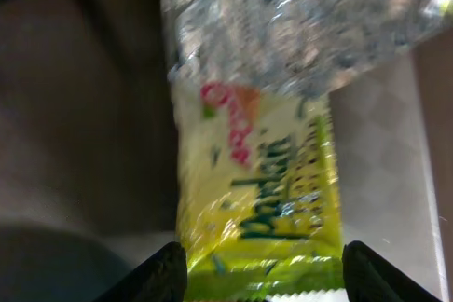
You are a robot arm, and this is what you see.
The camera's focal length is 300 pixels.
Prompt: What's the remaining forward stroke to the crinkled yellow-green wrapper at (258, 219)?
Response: Roughly 0.6 centimetres

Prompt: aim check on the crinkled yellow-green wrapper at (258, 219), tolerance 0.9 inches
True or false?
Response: True

